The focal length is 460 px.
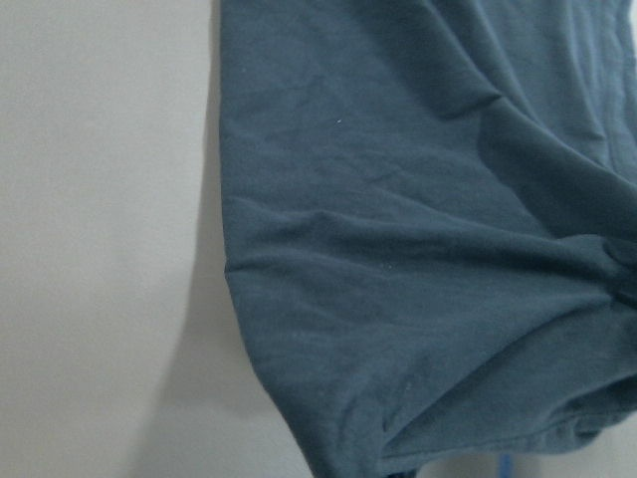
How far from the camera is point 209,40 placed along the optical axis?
25.7cm

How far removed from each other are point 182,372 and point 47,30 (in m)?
0.180

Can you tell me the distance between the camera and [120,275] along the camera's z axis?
0.218 metres

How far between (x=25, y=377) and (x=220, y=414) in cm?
8.6

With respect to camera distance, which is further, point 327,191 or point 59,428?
point 327,191

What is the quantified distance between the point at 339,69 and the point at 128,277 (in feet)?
0.572

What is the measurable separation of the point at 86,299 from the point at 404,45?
0.246 m

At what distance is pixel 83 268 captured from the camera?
0.698ft

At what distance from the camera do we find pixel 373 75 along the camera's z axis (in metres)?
0.296

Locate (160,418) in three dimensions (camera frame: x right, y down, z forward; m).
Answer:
(-0.073, 0.082, 0.215)

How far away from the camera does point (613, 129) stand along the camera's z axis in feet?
1.233

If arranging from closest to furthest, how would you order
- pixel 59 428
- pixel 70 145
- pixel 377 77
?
1. pixel 59 428
2. pixel 70 145
3. pixel 377 77

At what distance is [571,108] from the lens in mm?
349

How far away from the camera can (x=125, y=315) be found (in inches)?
8.49

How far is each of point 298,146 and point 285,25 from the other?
77 millimetres

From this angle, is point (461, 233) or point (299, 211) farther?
point (461, 233)

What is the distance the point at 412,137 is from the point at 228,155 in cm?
11.9

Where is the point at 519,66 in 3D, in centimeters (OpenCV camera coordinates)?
(14.5, -12.7, 33.6)

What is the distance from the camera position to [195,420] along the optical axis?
220 mm

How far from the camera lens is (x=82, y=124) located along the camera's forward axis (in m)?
0.224

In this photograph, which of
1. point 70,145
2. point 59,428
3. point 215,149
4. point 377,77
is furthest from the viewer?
point 377,77

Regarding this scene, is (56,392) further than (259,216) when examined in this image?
No

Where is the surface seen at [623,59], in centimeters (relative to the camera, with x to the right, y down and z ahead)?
(26.5, -15.9, 40.0)
